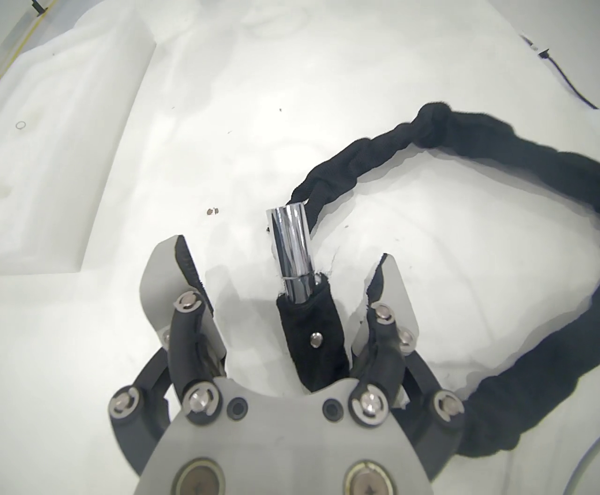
I'm trying to figure out if point (505, 342) or point (165, 356) is closer to the camera. Which? Point (165, 356)
I'm trying to figure out if point (311, 370) or point (115, 233) is closer to the camera. Which? Point (311, 370)
I'm trying to figure out if point (83, 100) or point (492, 200) is closer to the camera. Which? Point (492, 200)
Does point (324, 153) fall at a range of less than 260 millimetres from the camera? Yes or no? Yes
Q: distance between point (324, 153) and point (83, 100) (mm)? 219 millimetres
